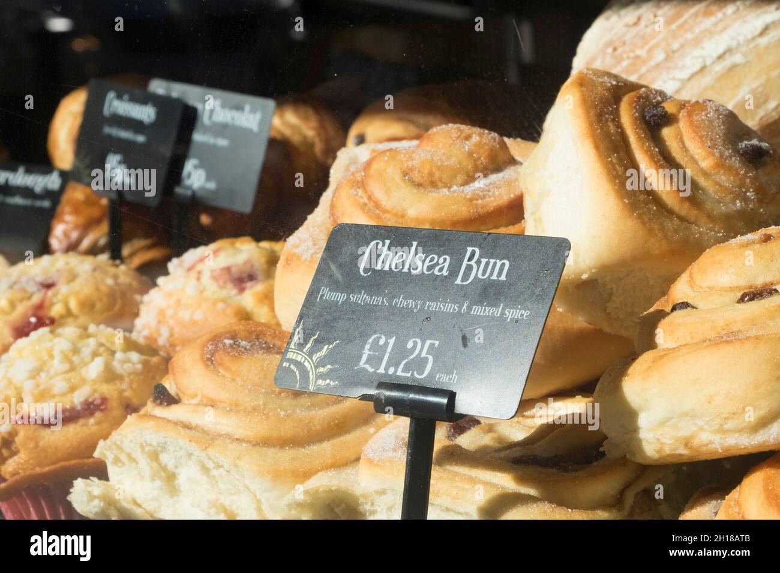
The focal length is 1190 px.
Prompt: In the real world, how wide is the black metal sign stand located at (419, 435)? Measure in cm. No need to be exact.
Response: Best guess: 3 cm.

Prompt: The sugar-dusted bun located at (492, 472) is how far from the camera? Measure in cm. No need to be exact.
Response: That's 42 cm.

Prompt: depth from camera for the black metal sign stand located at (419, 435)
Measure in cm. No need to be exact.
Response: The black metal sign stand located at (419, 435) sits about 38 cm away.

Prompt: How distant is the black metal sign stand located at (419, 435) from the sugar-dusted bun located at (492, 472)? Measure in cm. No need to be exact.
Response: About 5 cm.

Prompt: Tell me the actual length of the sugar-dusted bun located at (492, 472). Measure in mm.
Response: It measures roughly 134 mm.

